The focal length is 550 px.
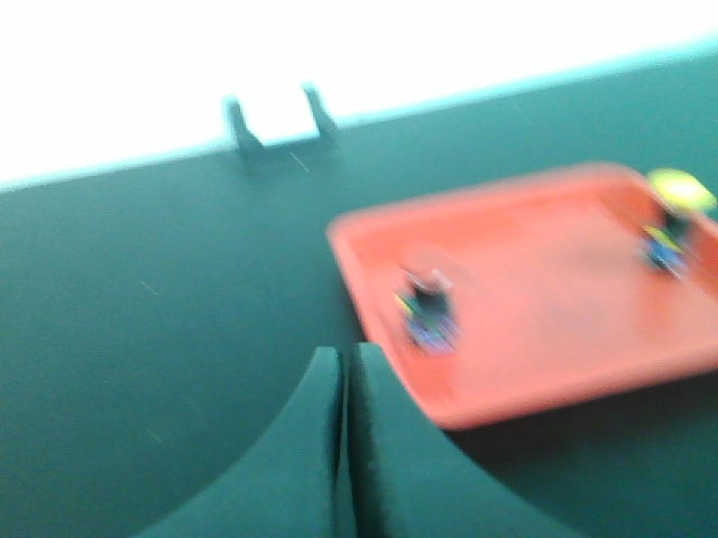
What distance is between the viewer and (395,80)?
0.896 m

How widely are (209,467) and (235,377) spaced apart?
3.23 inches

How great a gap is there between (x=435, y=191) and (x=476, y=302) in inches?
8.73

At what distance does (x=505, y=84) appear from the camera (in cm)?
95.3

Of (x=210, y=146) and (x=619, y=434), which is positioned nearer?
(x=619, y=434)

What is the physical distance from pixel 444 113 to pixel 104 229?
0.531 meters

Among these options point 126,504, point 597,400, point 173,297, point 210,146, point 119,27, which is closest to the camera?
point 126,504

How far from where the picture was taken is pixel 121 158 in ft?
2.770

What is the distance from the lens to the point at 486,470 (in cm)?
35.5

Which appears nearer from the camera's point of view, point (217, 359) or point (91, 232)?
point (217, 359)

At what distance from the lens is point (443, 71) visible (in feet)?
2.986

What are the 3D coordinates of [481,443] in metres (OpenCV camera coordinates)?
(0.088, 0.131, 0.371)

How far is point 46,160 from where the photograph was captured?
818 millimetres

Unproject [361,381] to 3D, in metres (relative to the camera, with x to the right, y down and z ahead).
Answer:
(0.002, 0.025, 0.101)

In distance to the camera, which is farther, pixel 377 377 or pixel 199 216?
pixel 199 216

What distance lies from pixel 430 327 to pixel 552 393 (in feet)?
0.342

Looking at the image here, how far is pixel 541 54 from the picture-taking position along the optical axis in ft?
3.093

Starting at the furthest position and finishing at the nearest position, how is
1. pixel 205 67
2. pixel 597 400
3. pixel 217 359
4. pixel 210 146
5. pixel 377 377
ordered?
pixel 210 146
pixel 205 67
pixel 217 359
pixel 597 400
pixel 377 377

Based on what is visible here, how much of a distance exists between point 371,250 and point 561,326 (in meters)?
0.197

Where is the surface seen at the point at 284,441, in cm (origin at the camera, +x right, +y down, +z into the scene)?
(-1.0, 2.9, 8.4)

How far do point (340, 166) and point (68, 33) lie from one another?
1.317 feet

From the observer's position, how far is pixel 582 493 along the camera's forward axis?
1.099 ft

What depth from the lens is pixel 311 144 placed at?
2.664 feet
